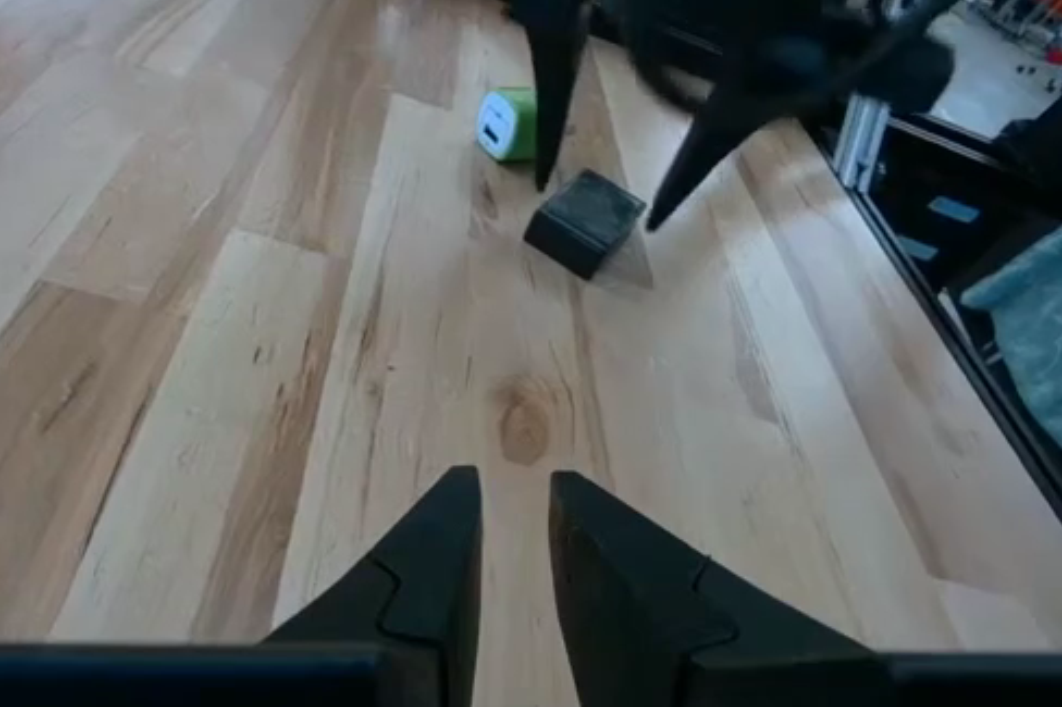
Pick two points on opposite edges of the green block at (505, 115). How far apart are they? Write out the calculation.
True size ≈ 3.3 cm
Edge pixels: (505, 88), (505, 162)
Size in the image = 162 − 88 = 74 px
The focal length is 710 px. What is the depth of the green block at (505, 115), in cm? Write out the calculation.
Distance = focal length × true size ÷ size in the image = 710 × 3.3 ÷ 74 = 31.7 cm
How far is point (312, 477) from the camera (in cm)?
19.3
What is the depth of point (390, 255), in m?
0.269
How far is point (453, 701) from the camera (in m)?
0.069
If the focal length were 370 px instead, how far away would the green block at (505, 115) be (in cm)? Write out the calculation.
Distance = focal length × true size ÷ size in the image = 370 × 3.3 ÷ 74 = 16.5 cm
